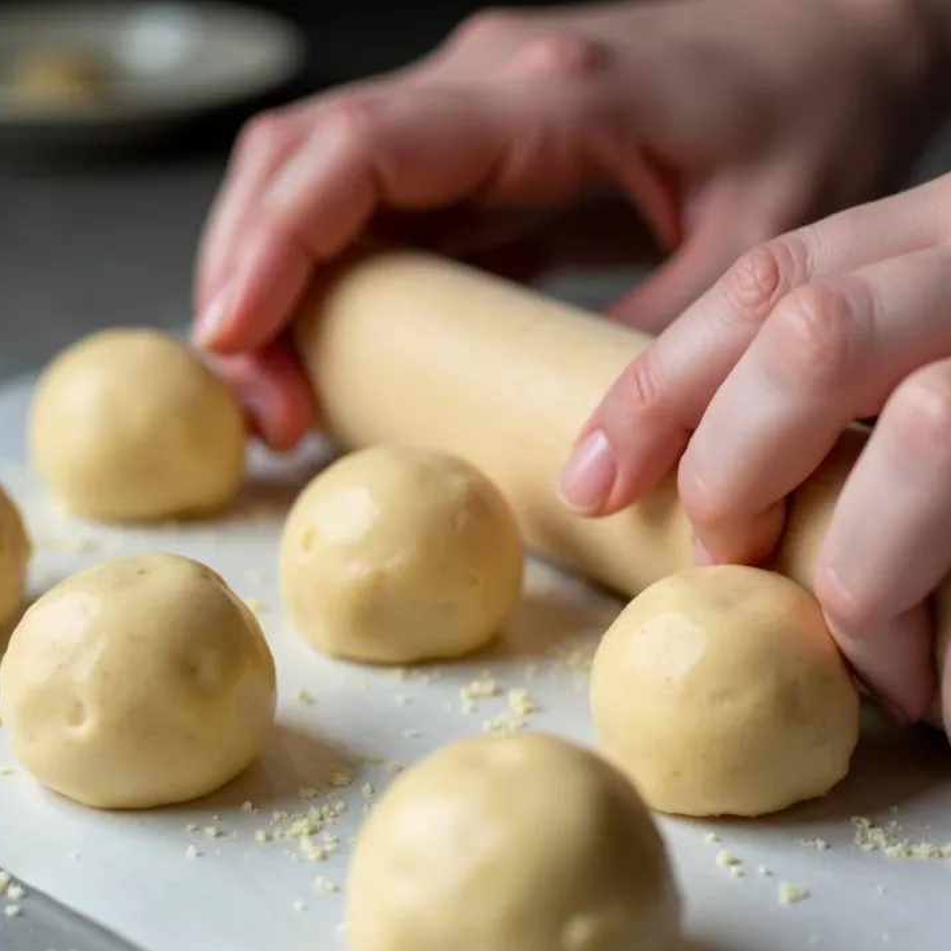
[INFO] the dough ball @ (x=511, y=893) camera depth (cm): 30.4
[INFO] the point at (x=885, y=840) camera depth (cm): 34.7
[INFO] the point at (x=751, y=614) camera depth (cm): 35.3
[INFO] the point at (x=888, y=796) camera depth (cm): 35.8
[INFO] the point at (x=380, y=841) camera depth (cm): 31.3
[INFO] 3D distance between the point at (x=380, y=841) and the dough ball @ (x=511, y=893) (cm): 2.0
